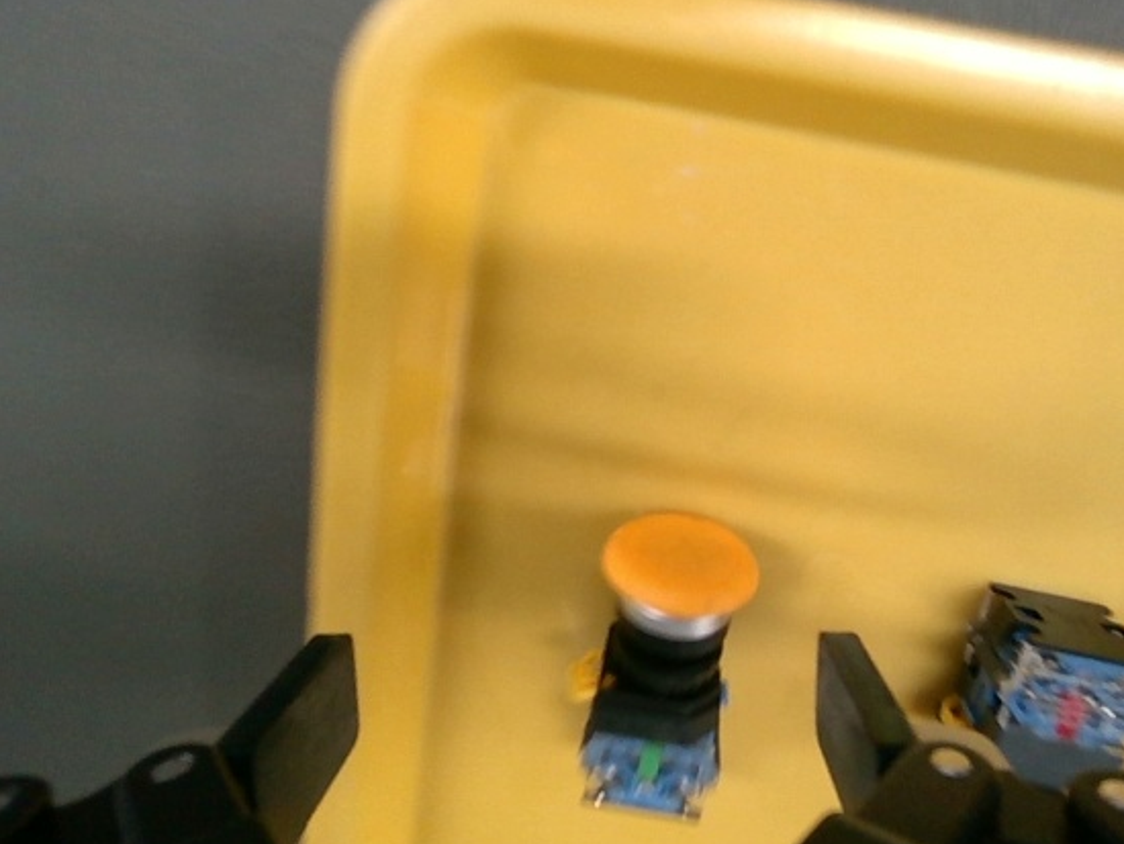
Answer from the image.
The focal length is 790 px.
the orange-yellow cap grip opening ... 3.8 cm.
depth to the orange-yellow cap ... 19.1 cm.
